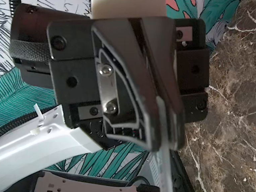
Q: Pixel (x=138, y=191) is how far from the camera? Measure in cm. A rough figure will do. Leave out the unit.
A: 47
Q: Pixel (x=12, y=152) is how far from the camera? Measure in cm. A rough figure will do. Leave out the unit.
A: 30
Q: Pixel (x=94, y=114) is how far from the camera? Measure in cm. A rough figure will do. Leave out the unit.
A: 15
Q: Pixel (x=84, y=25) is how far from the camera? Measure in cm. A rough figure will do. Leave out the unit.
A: 13
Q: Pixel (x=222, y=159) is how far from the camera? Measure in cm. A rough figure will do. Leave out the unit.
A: 46
